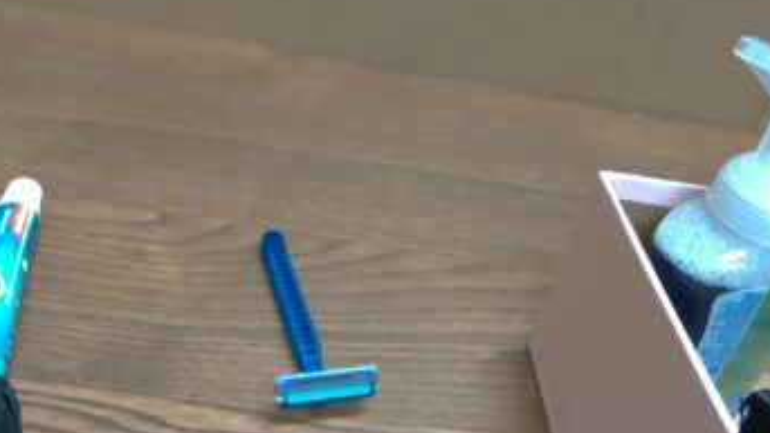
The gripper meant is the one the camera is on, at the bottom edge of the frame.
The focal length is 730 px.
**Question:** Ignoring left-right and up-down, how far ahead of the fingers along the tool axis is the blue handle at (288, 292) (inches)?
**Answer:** Estimated 8.5 inches.

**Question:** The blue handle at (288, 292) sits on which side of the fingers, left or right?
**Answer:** For the blue handle at (288, 292), it's left.

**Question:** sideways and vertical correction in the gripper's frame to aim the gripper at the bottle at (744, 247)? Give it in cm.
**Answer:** Aligning the claw with the bottle at (744, 247) in the end effector's frame takes 13.4 centimeters to the right and 7.7 centimeters down.

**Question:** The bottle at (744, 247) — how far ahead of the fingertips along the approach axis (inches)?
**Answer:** Still 6.2 inches.

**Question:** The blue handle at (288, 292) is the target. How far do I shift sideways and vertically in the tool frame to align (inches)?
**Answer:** Shift 1.8 inches to the left and 5.5 inches down.

